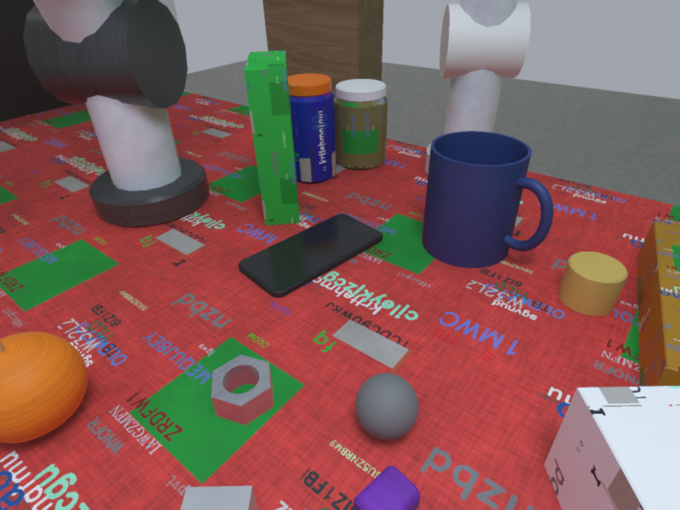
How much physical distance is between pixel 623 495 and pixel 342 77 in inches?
64.33

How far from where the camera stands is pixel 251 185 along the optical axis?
595 millimetres

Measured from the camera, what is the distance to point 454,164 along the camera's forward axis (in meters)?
0.38

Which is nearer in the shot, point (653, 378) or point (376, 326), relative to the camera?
point (653, 378)

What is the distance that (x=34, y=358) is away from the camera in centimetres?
26.5

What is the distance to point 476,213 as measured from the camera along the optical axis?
395 millimetres

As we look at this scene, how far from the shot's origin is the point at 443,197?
0.40m

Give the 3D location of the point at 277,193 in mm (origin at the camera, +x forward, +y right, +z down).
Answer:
(484, -69, -68)

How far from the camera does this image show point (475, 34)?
19.04 inches

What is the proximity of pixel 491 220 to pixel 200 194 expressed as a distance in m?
0.34

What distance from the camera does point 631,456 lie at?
19.1 cm

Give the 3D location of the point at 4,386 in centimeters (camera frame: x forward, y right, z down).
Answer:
(25.2, -19.3, 7.5)

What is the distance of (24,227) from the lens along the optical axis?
0.52 meters

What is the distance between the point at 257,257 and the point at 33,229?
0.29 m

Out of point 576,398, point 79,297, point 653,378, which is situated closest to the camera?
point 576,398

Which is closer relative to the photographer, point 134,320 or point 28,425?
point 28,425

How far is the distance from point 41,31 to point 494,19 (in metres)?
0.46

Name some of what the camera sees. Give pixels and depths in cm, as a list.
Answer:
- cylinder [592, 283]: 35.2 cm
- nut [237, 377]: 31.3 cm
- jar [360, 123]: 58.3 cm
